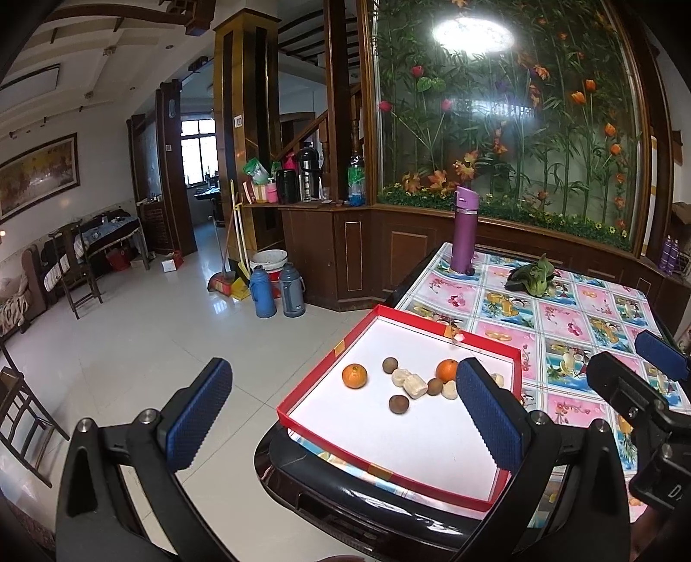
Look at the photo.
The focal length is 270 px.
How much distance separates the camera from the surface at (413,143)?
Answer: Depth: 4.3 feet.
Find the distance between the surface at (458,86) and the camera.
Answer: 3.4 feet from the camera.
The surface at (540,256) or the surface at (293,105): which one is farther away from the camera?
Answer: The surface at (293,105) lies farther out.
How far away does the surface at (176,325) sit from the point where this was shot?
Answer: About 5.5 feet.
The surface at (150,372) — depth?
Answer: It's roughly 4.1 feet from the lens.
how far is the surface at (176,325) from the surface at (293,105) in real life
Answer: Looks like 15.4 feet.
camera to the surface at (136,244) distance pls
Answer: 9.4 feet.
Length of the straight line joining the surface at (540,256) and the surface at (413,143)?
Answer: Close to 3.1 feet.
